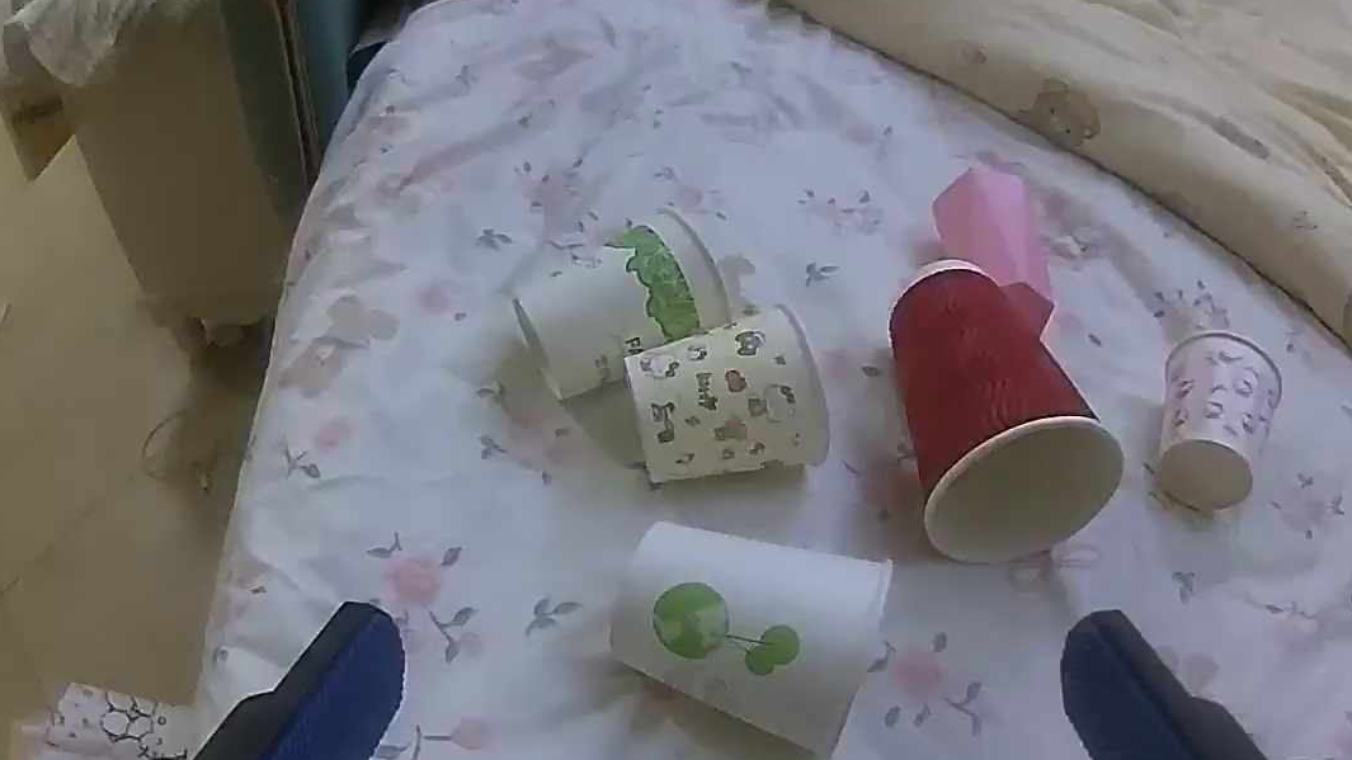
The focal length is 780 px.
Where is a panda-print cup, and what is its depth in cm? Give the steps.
Pixel: (735, 397)
Endpoints: (636, 419), (819, 381)
Size in pixels = √((819 − 636)² + (419 − 381)²) = 187 px
True size ≈ 7.2 cm
Distance from the camera = focal length × true size / size in pixels = 780 × 7.2 / 187 = 30.0 cm
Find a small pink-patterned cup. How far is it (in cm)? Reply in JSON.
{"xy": [1221, 386], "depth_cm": 33.6}
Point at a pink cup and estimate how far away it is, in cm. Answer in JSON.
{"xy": [981, 215], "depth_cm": 42.5}
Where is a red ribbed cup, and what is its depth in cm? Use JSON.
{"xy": [1017, 461], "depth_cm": 28.4}
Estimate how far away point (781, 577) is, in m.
0.240
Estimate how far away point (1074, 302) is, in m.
0.456
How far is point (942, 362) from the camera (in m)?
0.325
